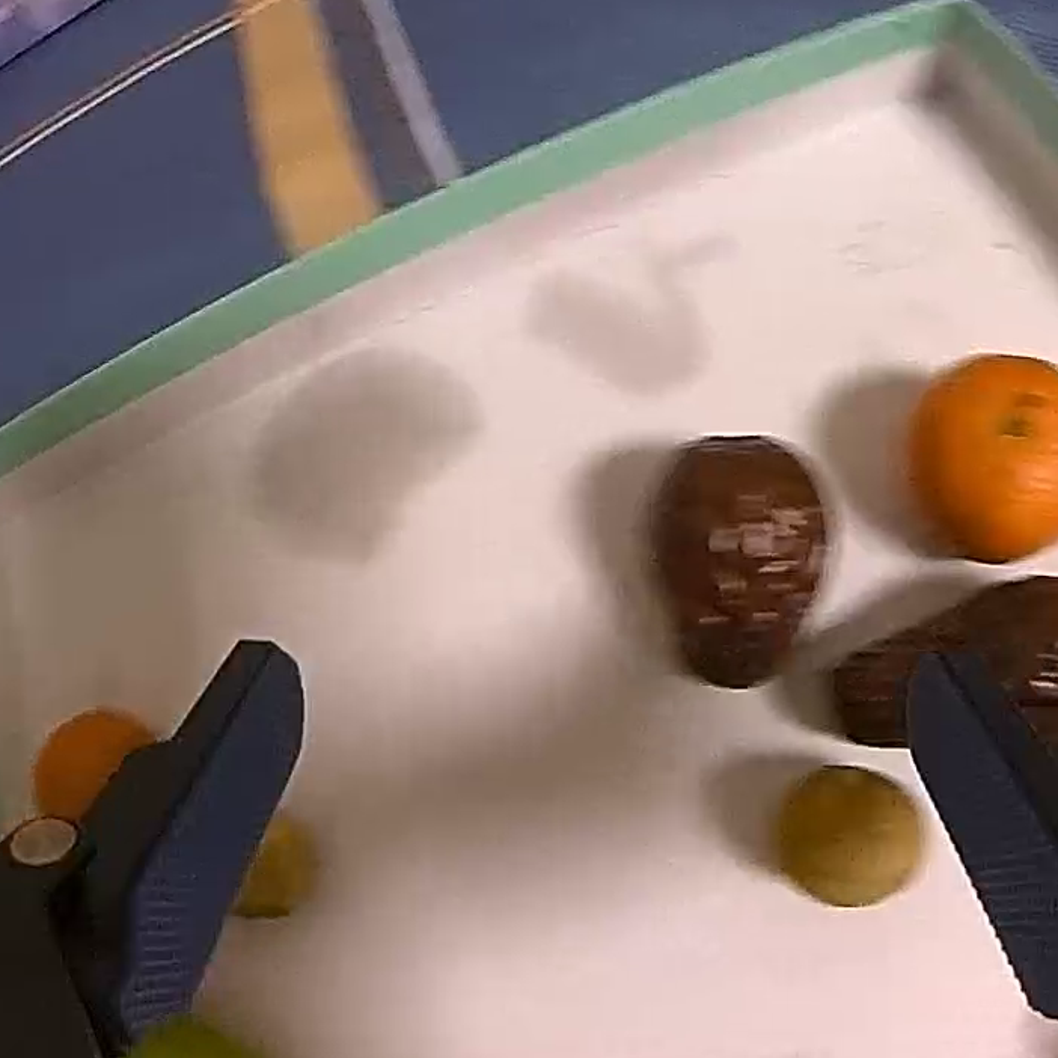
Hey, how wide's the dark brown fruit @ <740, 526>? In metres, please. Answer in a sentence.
From the image, the width of the dark brown fruit @ <740, 526> is estimated at 0.030 m.
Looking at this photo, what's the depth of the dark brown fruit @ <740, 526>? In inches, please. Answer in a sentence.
The distance from the camera to the dark brown fruit @ <740, 526> is 6.2 in.
